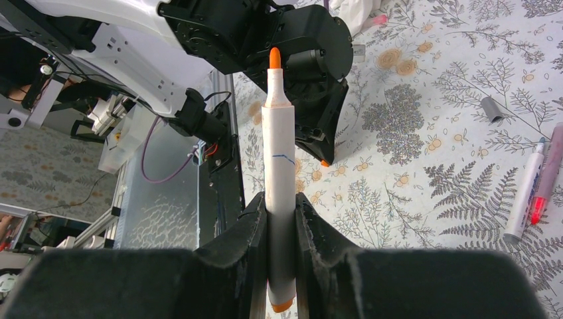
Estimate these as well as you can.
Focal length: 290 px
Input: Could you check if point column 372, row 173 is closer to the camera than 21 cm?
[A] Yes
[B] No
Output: [B]
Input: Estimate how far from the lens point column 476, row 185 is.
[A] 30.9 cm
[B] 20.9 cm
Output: [A]
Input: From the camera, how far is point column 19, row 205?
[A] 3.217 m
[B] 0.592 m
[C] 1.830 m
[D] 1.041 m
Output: [C]
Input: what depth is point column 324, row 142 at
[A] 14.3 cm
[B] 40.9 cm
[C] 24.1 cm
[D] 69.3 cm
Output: [B]
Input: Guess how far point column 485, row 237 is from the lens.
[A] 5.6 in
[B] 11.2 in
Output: [B]
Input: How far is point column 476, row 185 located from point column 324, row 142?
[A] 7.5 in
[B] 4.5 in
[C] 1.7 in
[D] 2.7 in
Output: [A]
